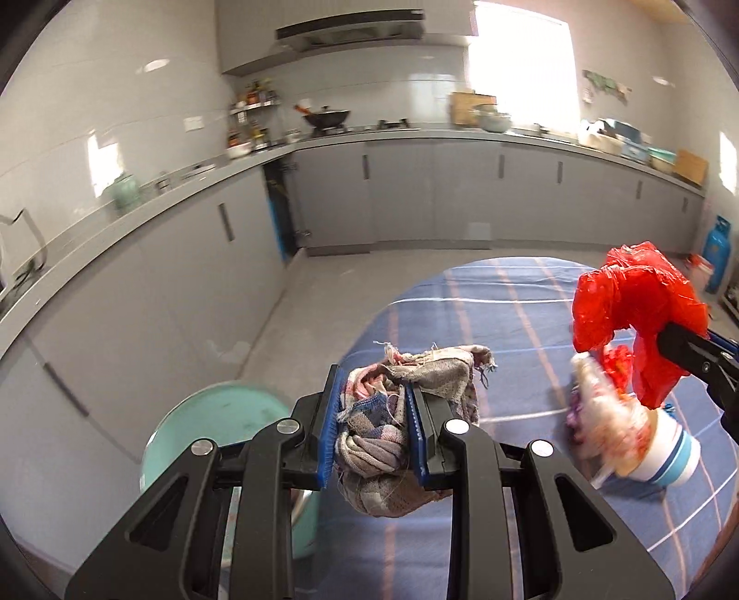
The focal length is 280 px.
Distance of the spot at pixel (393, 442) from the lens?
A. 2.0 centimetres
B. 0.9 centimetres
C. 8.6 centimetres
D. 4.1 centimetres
C
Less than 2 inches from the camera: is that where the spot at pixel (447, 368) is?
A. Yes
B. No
B
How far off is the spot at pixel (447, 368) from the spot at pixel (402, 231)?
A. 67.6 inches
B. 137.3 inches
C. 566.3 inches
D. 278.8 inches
A
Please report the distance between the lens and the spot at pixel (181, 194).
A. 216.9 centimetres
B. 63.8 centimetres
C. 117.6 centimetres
B
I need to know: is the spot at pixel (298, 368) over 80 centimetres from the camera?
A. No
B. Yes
B
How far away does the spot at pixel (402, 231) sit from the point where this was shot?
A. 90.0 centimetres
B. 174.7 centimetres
B
